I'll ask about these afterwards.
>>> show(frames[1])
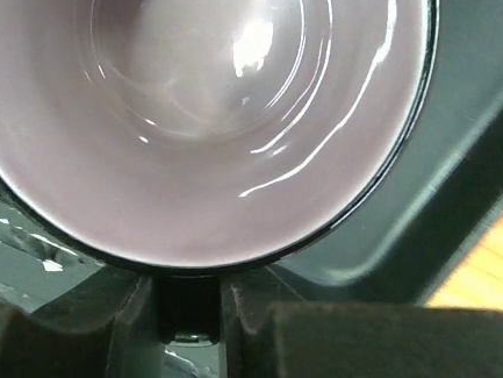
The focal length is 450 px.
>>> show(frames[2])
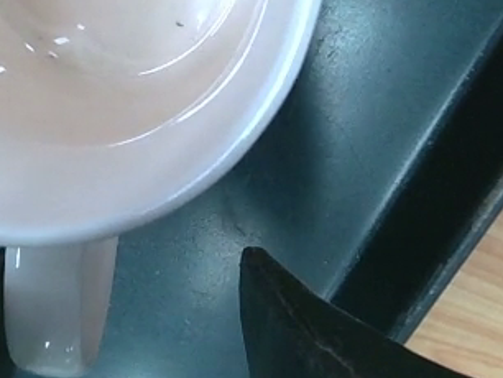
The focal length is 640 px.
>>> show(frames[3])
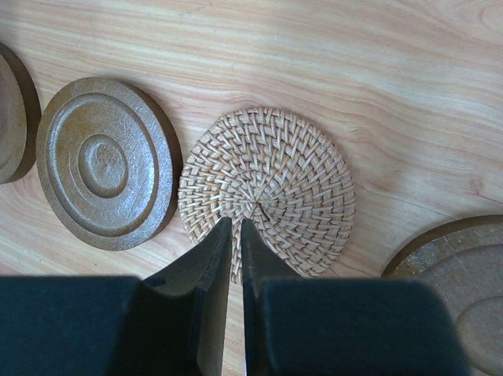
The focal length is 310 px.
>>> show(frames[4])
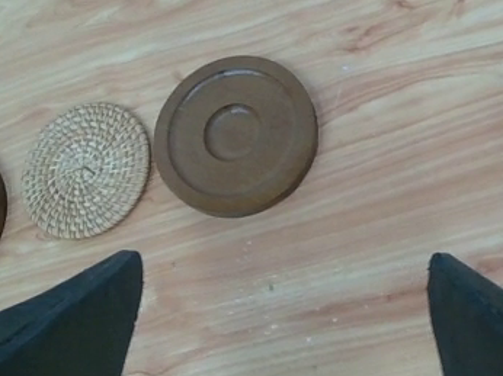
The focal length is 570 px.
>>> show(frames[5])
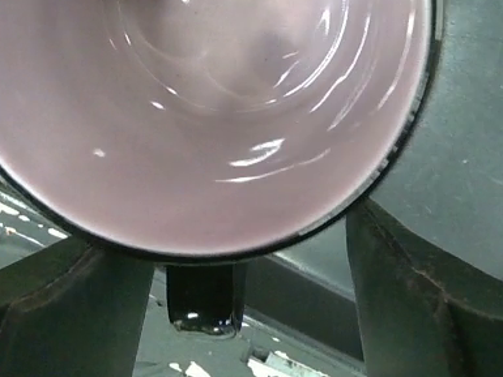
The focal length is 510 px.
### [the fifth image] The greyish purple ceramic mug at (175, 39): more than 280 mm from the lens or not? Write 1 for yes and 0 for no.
0

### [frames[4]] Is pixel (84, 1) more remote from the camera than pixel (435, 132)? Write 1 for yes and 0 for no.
1

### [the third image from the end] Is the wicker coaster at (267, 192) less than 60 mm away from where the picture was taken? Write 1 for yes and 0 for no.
0

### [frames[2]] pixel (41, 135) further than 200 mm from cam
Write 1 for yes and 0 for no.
0

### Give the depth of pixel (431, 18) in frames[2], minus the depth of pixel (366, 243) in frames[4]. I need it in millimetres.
-161 mm.

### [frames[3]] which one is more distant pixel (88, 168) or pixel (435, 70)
Pixel (88, 168).

